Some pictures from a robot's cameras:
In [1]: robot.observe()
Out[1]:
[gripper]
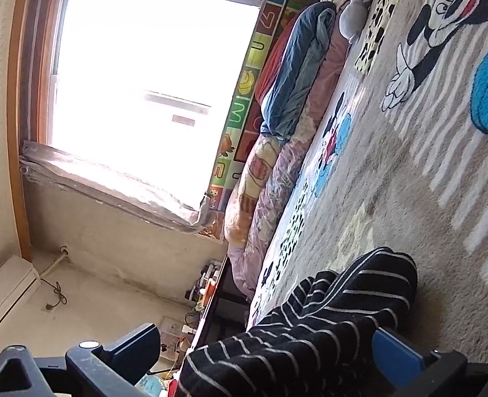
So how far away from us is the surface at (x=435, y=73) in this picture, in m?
0.25
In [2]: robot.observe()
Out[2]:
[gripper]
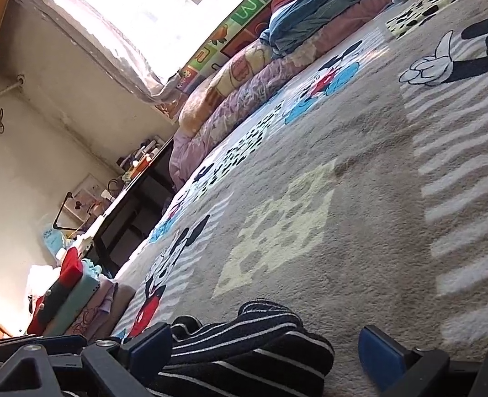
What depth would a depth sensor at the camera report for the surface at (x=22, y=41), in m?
1.95
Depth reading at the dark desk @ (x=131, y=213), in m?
2.35
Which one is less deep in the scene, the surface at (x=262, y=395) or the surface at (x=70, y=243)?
surface at (x=262, y=395)
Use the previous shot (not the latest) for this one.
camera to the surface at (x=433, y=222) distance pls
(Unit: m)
0.18
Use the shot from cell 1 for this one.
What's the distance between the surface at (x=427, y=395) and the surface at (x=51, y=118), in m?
2.58
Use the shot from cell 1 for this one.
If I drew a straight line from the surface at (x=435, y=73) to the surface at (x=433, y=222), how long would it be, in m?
0.15
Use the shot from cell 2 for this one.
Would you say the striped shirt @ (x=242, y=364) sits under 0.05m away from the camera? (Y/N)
N.
